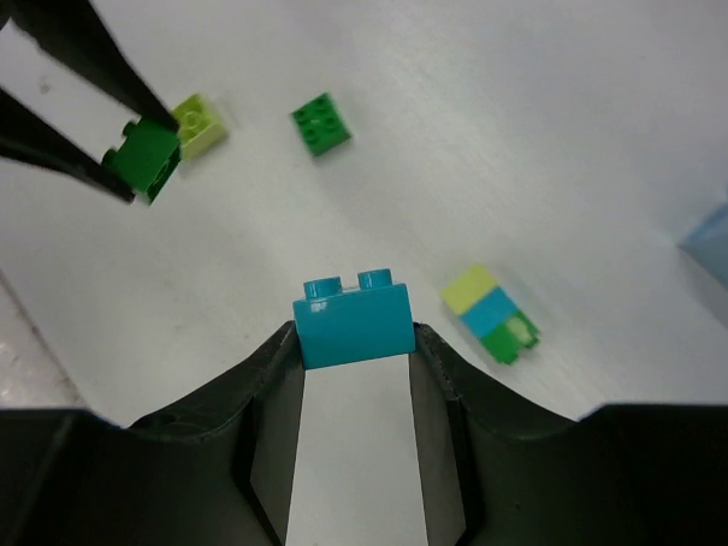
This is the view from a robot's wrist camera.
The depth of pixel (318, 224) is 0.349 metres.
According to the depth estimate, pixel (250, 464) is 0.077 metres from the camera.
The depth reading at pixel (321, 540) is 0.340 metres.
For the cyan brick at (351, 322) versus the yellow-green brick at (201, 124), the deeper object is the yellow-green brick.
